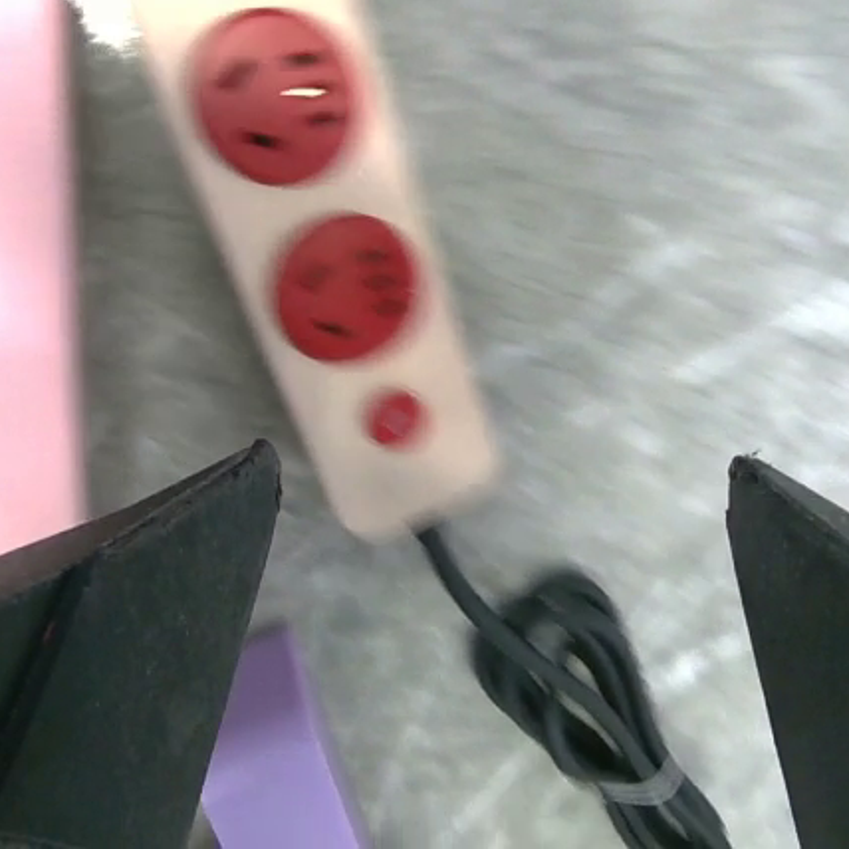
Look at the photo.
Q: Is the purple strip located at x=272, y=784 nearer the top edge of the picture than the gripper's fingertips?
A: No.
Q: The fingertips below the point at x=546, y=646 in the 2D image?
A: No.
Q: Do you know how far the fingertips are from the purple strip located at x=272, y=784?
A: Distance is 11.6 centimetres.
